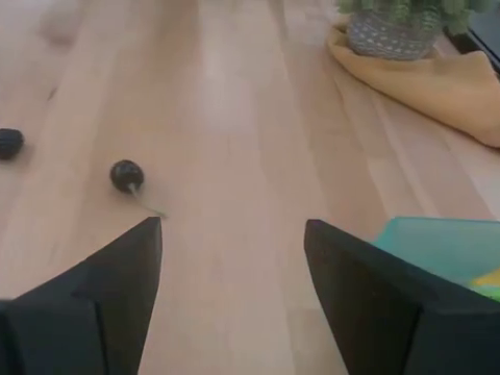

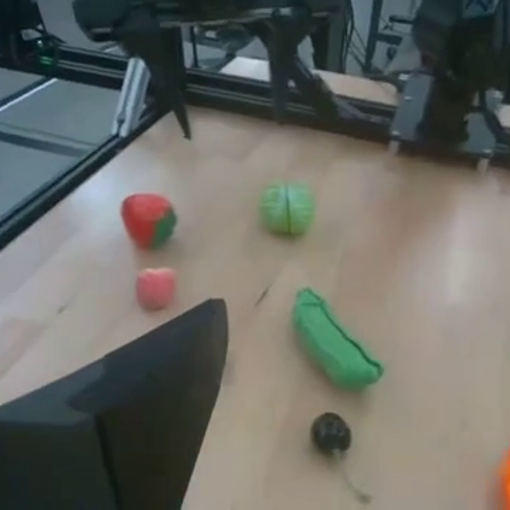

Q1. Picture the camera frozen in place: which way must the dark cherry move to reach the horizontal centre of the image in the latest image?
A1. left

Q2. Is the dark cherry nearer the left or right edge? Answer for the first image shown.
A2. left

